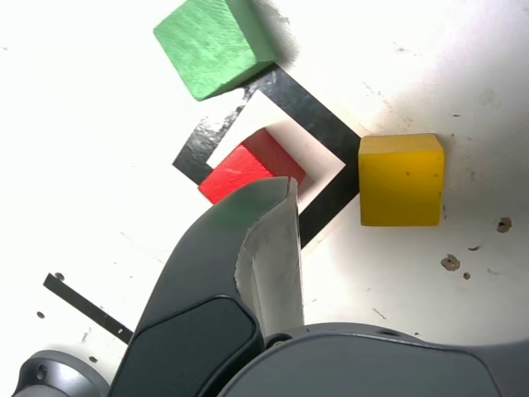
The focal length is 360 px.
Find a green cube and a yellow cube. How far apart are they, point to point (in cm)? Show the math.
Green cube: at (215, 41), depth ≈ 16.9 cm
Yellow cube: at (400, 178), depth ≈ 17.7 cm
Difference across the image ≈ 11.0 cm
Depth difference = 17.7 − 16.9 = 0.8 cm
Total distance = √(difference across the image² + depth difference²) = √(11.0² + 0.8²) = 11.0 cm
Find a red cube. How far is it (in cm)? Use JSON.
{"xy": [249, 167], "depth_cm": 19.3}
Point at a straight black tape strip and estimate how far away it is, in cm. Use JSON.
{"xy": [89, 308], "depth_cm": 33.0}
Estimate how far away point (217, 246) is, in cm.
8.7
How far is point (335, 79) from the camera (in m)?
0.20
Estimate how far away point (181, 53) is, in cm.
17.4
